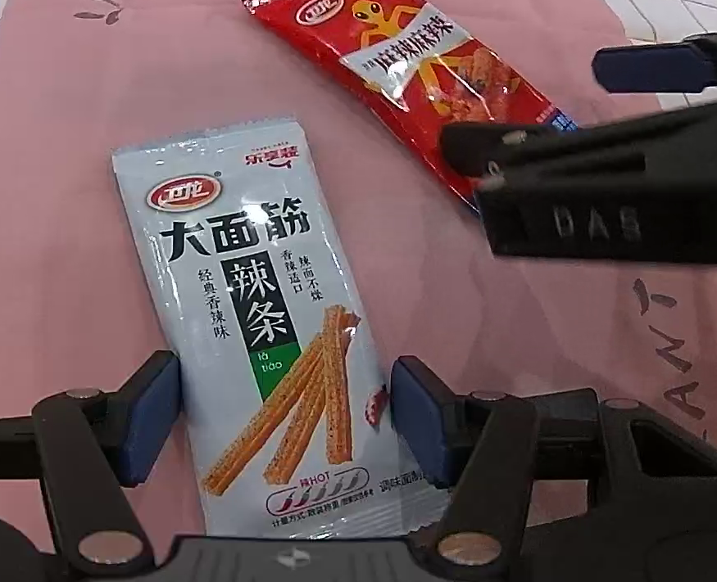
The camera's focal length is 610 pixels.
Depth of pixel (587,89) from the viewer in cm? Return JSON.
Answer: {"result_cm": 24.5}
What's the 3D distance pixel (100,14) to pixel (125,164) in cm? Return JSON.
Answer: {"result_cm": 9.0}
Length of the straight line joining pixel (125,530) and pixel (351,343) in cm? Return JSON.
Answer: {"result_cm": 9.7}
